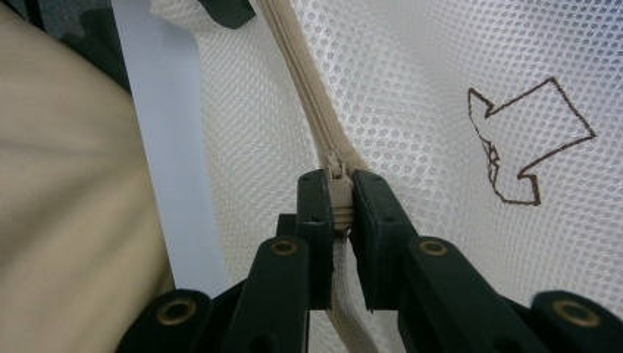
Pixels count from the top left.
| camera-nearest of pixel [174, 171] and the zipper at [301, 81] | the zipper at [301, 81] |
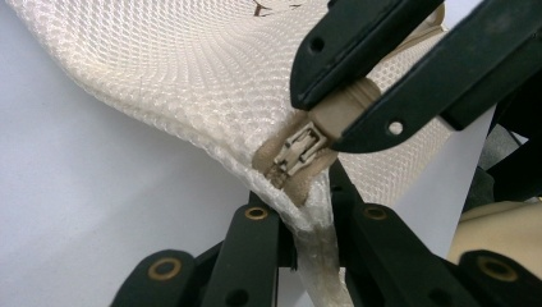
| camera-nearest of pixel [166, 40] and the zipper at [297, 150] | the zipper at [297, 150] |
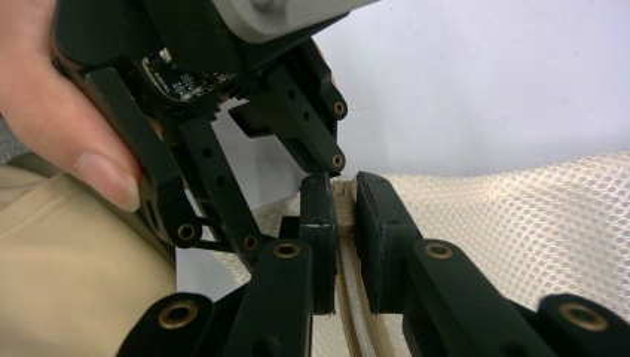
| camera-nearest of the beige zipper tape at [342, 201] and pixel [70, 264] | the beige zipper tape at [342, 201] |
